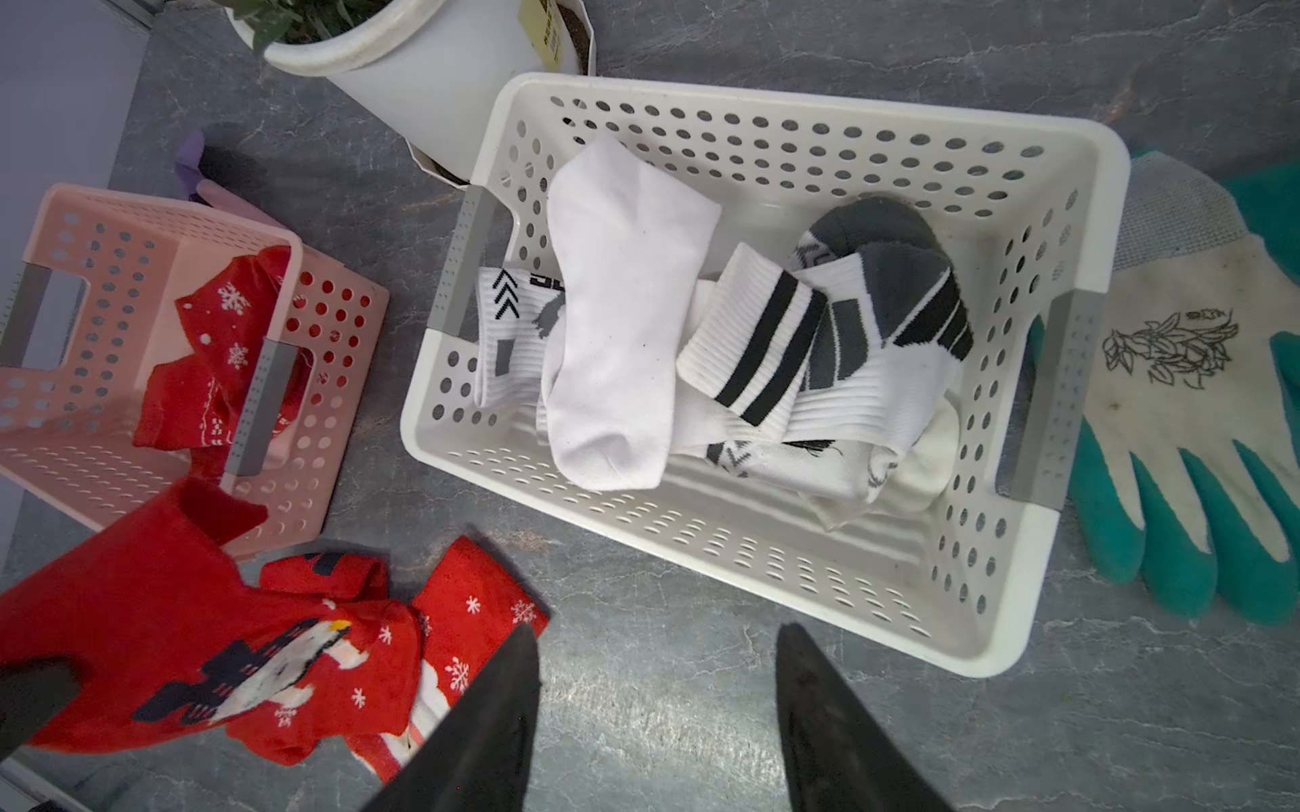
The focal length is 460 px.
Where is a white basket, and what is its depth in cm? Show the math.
Pixel: (932, 582)
Edges: (451, 250), (1080, 412)
Size in the image = sqrt((1080 - 451)^2 + (412 - 250)^2) = 650 px
True size: about 29.3 cm
Depth = focal length * true size / size in the image = 460 * 29.3 / 650 = 20.7 cm
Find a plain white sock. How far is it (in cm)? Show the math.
Pixel: (630, 224)
Edges: (573, 482), (643, 162)
Size in the image = sqrt((643 - 573)^2 + (482 - 162)^2) = 328 px
True size: about 16.0 cm
Depth = focal length * true size / size in the image = 460 * 16.0 / 328 = 22.4 cm
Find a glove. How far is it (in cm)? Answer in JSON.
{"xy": [1185, 483], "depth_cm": 20.3}
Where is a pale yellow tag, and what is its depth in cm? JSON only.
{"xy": [548, 46], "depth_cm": 28.4}
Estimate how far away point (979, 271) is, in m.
0.25
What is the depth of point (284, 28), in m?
0.22
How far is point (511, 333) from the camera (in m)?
0.28
